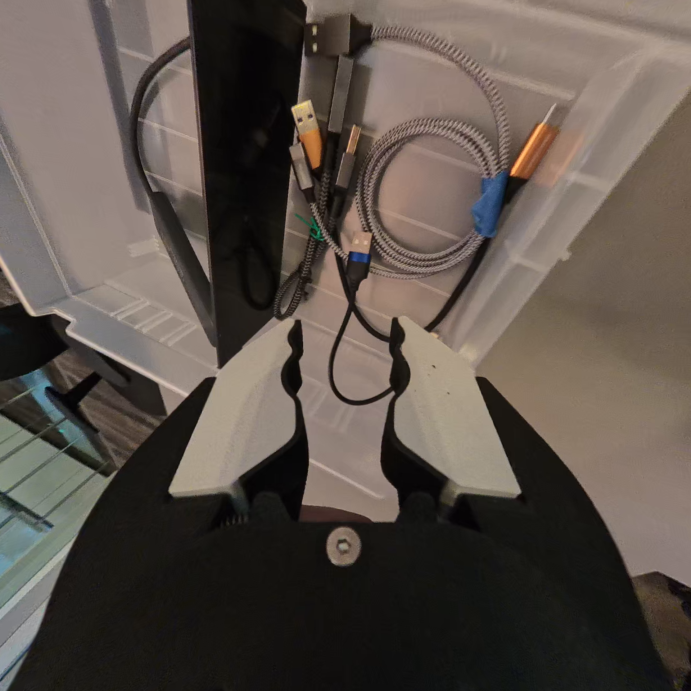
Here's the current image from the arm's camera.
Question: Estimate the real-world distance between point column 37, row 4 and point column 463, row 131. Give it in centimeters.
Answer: The Euclidean distance from point column 37, row 4 to point column 463, row 131 measures 28.6 centimeters.

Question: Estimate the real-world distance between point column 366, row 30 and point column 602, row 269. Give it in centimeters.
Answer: The Euclidean distance from point column 366, row 30 to point column 602, row 269 measures 16.5 centimeters.

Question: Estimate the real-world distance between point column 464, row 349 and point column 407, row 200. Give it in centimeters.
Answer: The Euclidean distance from point column 464, row 349 to point column 407, row 200 measures 9.2 centimeters.

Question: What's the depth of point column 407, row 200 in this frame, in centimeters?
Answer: In this image, the depth of point column 407, row 200 is roughly 16.9 centimeters.

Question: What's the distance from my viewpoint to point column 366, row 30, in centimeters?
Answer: The range from the camera to point column 366, row 30 is 13.2 centimeters.

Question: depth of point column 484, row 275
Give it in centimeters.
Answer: Measured from the camera, point column 484, row 275 is 15.5 centimeters away.

